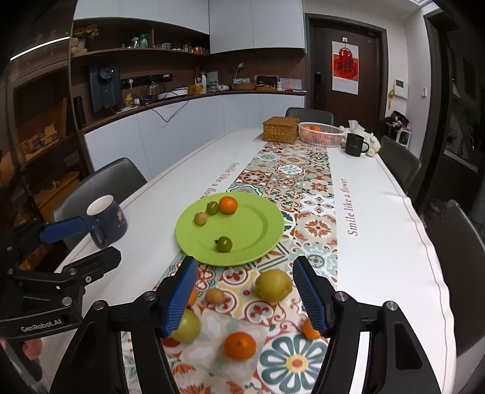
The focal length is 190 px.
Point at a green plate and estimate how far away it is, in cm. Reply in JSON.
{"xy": [258, 224], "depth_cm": 38.2}
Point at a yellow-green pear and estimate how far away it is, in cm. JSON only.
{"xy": [273, 285], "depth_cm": 23.2}
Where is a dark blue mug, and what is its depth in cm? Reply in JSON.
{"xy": [106, 220], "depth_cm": 32.0}
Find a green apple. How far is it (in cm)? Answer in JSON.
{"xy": [188, 326], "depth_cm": 18.8}
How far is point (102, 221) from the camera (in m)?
0.315
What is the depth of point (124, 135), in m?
0.871
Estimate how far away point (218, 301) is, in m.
0.240
